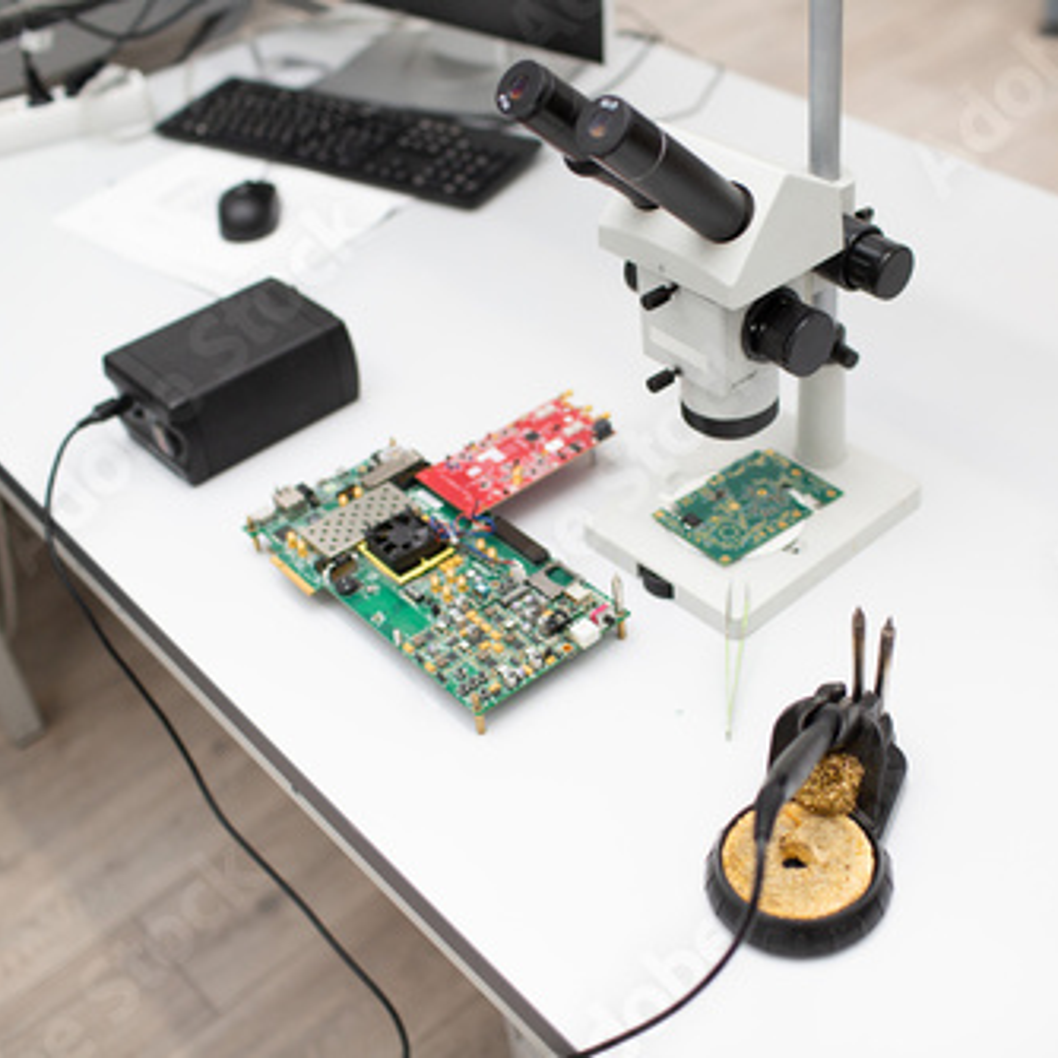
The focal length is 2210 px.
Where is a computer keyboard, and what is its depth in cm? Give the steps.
Location: (356, 140)
Edges: (163, 121), (521, 169)
Apparent size = √((521 − 163)² + (169 − 121)²) = 361 px
True size ≈ 36.7 cm
Distance = focal length × true size / apparent size = 2210 × 36.7 / 361 = 224.7 cm
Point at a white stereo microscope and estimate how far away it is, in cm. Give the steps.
Location: (733, 353)
Edges: (619, 99), (796, 593)
Apparent size = √((796 − 619)² + (593 − 99)²) = 525 px
True size ≈ 38.2 cm
Distance = focal length × true size / apparent size = 2210 × 38.2 / 525 = 160.8 cm
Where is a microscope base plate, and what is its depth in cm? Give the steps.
Location: (768, 565)
Edges: (619, 565), (917, 505)
Apparent size = √((917 − 619)² + (565 − 505)²) = 304 px
True size ≈ 23.4 cm
Distance = focal length × true size / apparent size = 2210 × 23.4 / 304 = 170.1 cm
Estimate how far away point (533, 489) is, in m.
1.802
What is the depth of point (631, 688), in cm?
163.3
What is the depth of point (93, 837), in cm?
254.2
